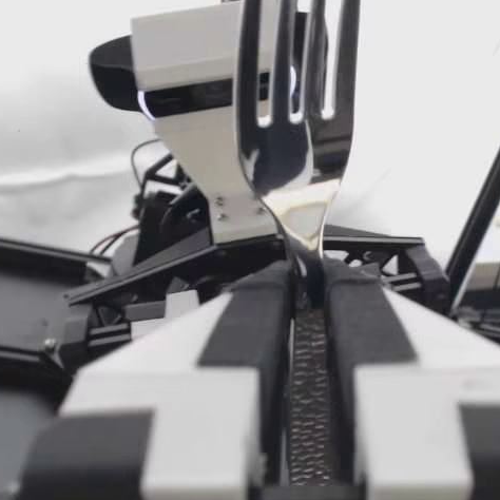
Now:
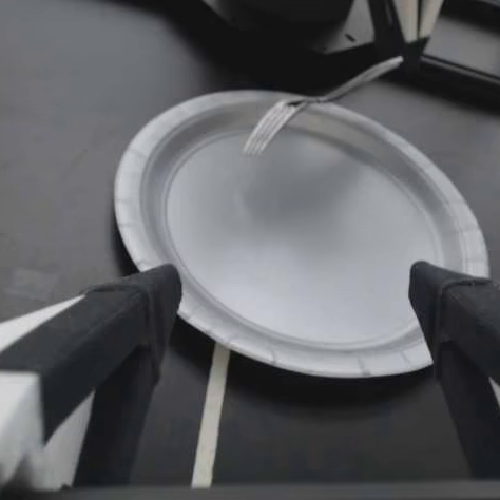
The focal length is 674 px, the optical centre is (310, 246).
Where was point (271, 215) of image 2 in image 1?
out of view
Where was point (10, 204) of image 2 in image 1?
out of view
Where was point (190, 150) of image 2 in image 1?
out of view
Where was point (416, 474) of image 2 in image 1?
out of view
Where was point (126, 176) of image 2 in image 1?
out of view
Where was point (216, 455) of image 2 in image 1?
out of view
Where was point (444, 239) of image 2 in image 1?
out of view
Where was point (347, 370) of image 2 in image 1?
out of view
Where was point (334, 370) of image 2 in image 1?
out of view
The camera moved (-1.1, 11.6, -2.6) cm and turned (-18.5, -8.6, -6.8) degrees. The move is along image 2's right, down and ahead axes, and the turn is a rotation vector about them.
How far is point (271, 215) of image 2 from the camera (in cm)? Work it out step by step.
In image 1: out of view, so can't triangulate
Depth ≈ 44.5 cm
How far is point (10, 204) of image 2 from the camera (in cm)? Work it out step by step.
In image 1: out of view, so can't triangulate
Depth ≈ 39.1 cm
